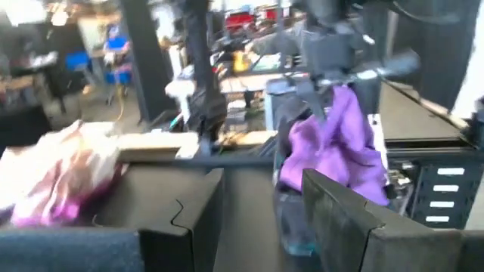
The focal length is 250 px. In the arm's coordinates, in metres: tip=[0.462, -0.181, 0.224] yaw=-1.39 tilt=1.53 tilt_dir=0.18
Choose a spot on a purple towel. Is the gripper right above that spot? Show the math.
Purple towel: at (333, 147)
Going straight down, the gripper lands: below the image
Error right in the image ≈ 0.095 m
Error up in the image ≈ 0.185 m
Image right, in the arm's axes = (cos(yaw), sin(yaw)) = (cos(-1.39), sin(-1.39)) = (0.180, -0.984)
Image up, in the arm's axes = (-sin(yaw), cos(yaw)) = (0.984, 0.180)
Move = error right * image right + error up * image up = 0.095 * (0.180, -0.984) + 0.185 * (0.984, 0.180) = (0.199, -0.060) m
New position = tip + move = (0.462, -0.181) + (0.199, -0.060) = (0.661, -0.241) m
Distance to move = sqrt(0.199^2 + (-0.060)^2) = 0.208 m
Lined up (within 0.02 m)? 0.208 >= 0.02, so no
